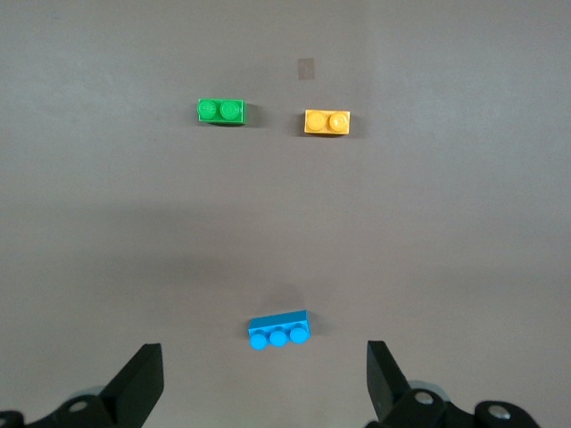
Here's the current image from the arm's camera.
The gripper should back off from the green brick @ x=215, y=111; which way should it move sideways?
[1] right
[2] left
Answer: 1
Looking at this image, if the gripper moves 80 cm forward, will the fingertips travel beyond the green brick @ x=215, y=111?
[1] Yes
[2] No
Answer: 1
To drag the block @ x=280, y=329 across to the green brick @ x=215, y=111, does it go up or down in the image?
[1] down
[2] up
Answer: 2
